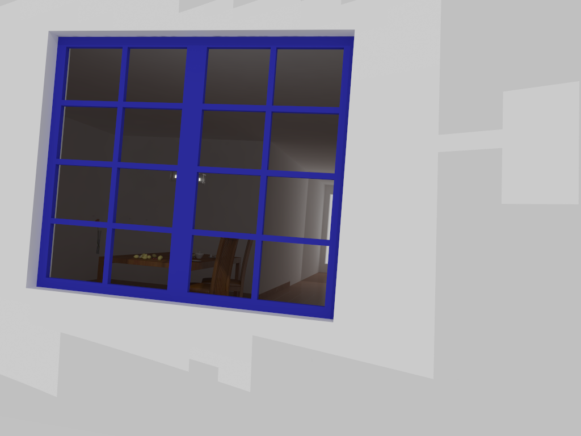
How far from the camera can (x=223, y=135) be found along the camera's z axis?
25.3 ft

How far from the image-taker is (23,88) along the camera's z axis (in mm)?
2817

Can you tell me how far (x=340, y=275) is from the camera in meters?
2.43

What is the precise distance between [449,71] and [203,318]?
170 centimetres

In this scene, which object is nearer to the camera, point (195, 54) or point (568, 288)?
point (568, 288)

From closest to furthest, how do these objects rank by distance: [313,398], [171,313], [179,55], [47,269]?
[313,398], [171,313], [47,269], [179,55]

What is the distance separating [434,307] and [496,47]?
1.24 metres

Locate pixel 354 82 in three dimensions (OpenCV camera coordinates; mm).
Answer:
(311, -663, 2454)

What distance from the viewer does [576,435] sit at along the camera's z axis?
2204 mm

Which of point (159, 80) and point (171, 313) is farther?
point (159, 80)

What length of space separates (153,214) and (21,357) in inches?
221

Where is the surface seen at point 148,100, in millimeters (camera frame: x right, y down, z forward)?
(-1624, -1350, 5771)

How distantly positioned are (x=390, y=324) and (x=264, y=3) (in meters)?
1.72

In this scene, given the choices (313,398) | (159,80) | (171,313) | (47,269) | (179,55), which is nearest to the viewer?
(313,398)

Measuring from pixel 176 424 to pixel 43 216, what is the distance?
4.52 ft

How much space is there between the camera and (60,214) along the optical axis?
7.20 m

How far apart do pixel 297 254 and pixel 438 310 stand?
8.50 metres

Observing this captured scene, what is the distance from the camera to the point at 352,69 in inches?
96.8

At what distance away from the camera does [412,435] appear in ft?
7.67

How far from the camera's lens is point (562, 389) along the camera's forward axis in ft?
7.29

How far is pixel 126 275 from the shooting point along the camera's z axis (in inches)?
327

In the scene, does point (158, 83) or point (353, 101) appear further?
point (158, 83)

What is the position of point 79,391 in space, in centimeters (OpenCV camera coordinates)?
(-112, 92, 268)
